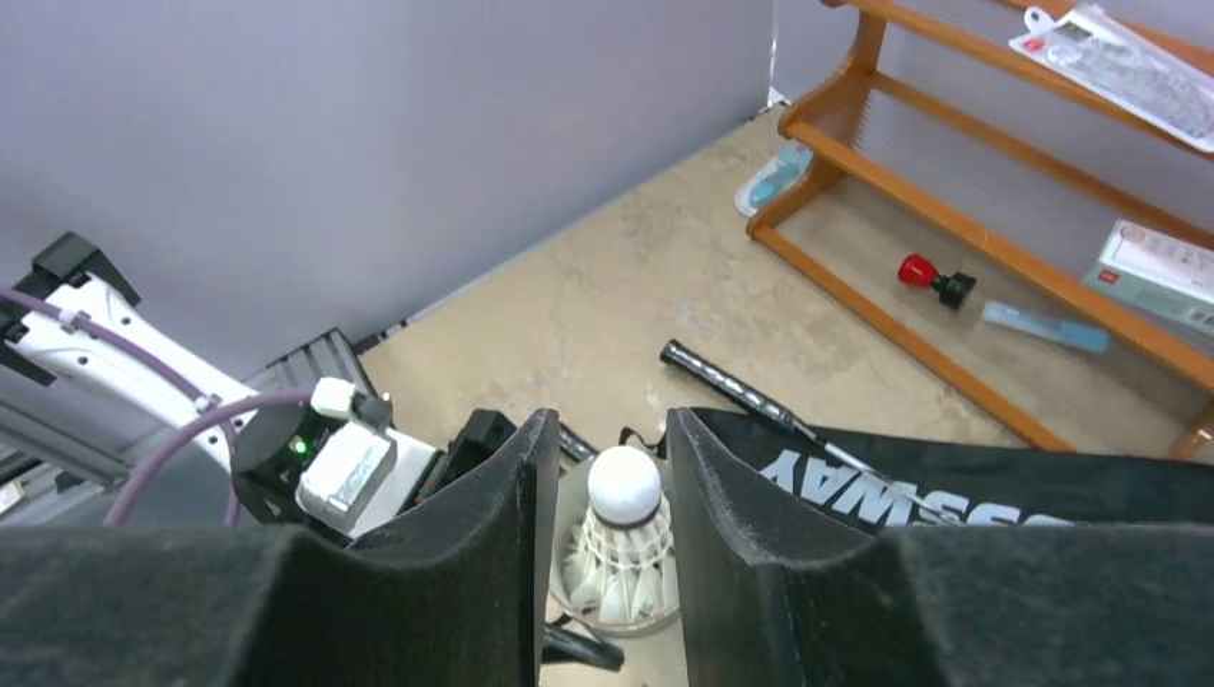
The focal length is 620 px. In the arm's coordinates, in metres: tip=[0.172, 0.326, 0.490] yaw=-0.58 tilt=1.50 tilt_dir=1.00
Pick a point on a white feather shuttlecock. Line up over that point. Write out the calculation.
White feather shuttlecock: at (622, 583)
Where the gripper would land: (649, 545)
Offset right in the picture ≈ -0.010 m
Offset up in the picture ≈ -0.012 m
Picture right, in the arm's axes = (cos(yaw), sin(yaw)) = (cos(-0.58), sin(-0.58)) = (0.836, -0.548)
Picture up, in the arm's axes = (-sin(yaw), cos(yaw)) = (0.548, 0.836)
Move = offset right × picture right + offset up × picture up = -0.010 × (0.836, -0.548) + (-0.012) × (0.548, 0.836) = (-0.015, -0.005) m
New position = tip + move = (0.172, 0.326) + (-0.015, -0.005) = (0.157, 0.321) m
Distance to move = √((-0.015)² + (-0.005)²) = 0.016 m
Lined up already (within 0.02 m)? 0.016 < 0.02, so yes
